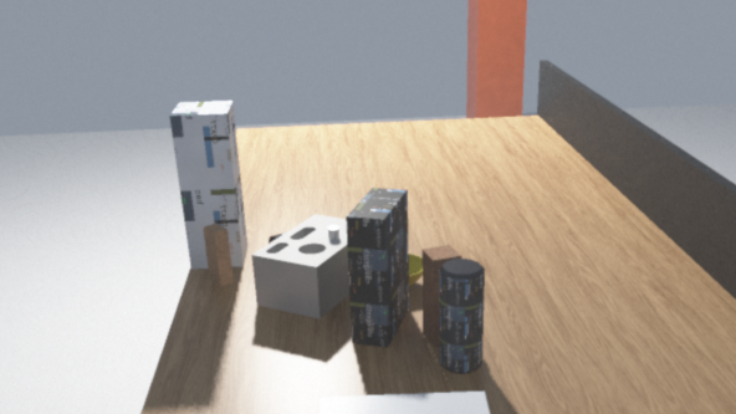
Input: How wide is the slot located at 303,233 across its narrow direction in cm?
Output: 2.3cm
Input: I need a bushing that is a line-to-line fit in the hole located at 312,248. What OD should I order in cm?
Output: 4.0cm
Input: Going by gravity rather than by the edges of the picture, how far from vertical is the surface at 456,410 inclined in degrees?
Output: 90 deg
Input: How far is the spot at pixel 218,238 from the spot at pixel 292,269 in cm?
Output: 15.2cm
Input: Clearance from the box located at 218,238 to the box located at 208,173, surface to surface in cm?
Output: 3.3cm
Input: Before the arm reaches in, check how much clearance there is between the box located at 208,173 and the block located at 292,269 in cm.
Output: 9.7cm
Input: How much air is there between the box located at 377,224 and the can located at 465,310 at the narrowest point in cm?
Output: 7.4cm
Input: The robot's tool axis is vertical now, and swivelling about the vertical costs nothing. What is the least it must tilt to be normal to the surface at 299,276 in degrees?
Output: 90 deg
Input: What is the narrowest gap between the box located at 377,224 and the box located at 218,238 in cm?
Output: 23.5cm
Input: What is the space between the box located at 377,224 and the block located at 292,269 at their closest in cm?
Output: 5.3cm
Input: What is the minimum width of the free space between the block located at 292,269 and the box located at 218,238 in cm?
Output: 7.4cm
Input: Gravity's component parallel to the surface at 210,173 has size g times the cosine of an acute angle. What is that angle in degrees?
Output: 0 deg
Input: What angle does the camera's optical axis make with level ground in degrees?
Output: 20 deg
